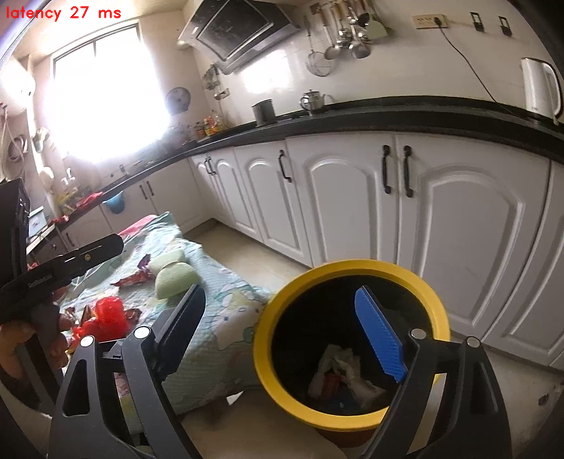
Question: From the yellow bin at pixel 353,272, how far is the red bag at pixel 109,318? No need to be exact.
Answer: 17 inches

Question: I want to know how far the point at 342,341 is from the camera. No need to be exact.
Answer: 17 inches

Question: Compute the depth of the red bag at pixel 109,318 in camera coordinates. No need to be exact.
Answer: 10 inches

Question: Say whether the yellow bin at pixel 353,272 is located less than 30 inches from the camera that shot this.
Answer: yes

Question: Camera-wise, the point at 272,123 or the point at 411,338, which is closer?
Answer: the point at 411,338

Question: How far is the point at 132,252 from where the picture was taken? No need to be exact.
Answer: 20 inches

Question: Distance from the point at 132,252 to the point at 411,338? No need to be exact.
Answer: 26 inches

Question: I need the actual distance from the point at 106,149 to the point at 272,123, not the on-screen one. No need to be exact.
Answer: 68 inches

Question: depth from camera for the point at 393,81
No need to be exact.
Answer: 29 inches

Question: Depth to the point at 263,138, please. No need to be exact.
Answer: 31 inches

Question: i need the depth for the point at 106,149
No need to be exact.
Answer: 60 inches

